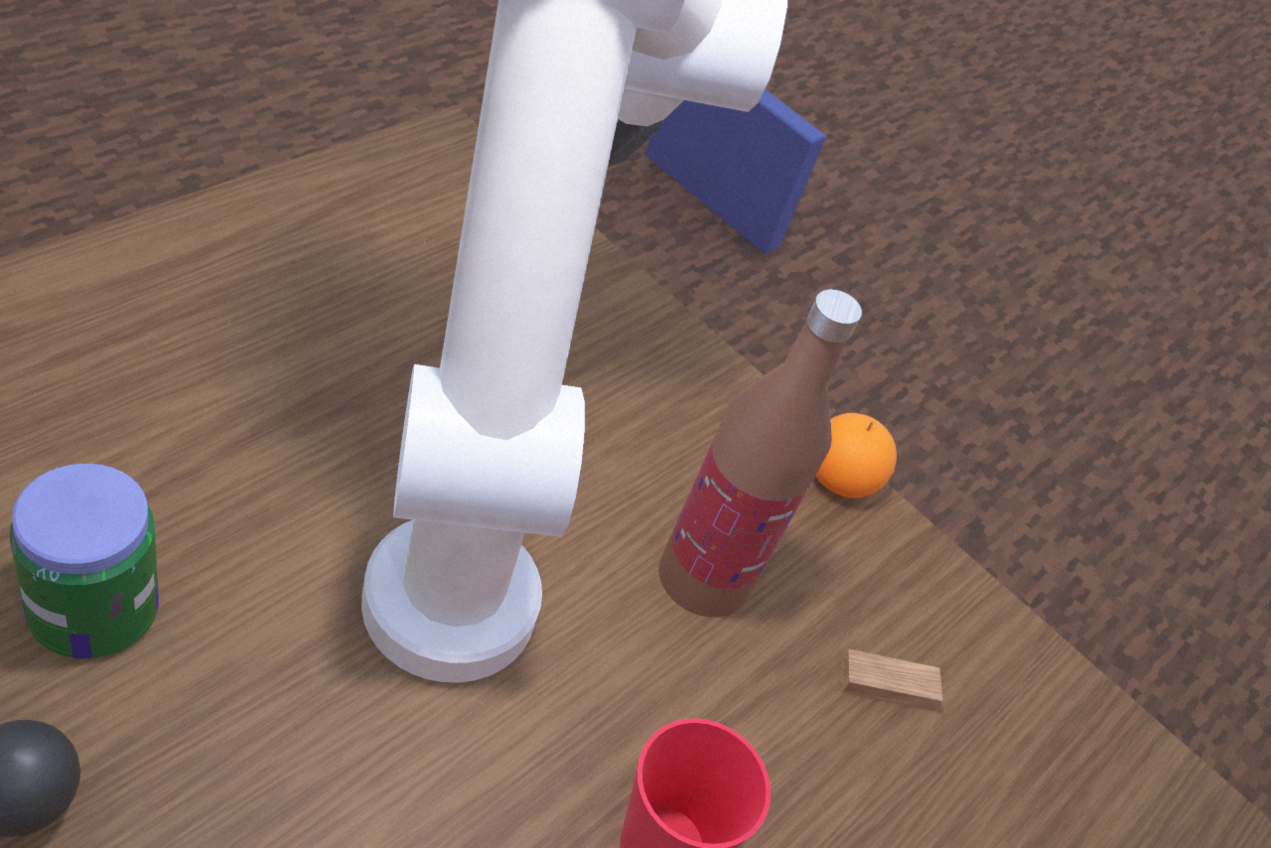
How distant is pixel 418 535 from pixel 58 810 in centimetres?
26.5

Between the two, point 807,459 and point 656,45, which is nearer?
point 656,45

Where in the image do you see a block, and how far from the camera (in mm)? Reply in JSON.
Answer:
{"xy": [891, 680], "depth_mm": 968}

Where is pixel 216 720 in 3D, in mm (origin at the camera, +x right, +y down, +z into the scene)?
(-276, 195, 836)

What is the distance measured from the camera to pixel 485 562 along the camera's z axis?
32.77 inches

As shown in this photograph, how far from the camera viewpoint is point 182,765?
31.93 inches

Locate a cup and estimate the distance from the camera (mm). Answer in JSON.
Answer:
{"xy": [696, 789], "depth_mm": 849}

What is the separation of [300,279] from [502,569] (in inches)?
15.88

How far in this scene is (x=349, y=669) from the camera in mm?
883

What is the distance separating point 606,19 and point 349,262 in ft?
1.819

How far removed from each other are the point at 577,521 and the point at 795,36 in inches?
108.84

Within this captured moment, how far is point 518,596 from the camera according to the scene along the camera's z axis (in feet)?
2.999

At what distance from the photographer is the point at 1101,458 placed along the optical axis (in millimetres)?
2645

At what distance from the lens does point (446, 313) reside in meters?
1.134

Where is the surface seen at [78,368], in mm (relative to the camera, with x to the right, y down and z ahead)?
(-437, -43, 996)

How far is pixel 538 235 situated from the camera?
699 mm

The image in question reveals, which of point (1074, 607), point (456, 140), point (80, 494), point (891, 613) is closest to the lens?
point (80, 494)

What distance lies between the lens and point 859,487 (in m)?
1.066
